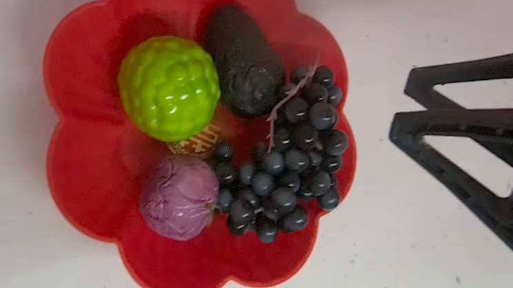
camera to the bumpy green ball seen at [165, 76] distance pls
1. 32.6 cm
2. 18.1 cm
1
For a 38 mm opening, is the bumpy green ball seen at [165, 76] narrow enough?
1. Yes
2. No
2
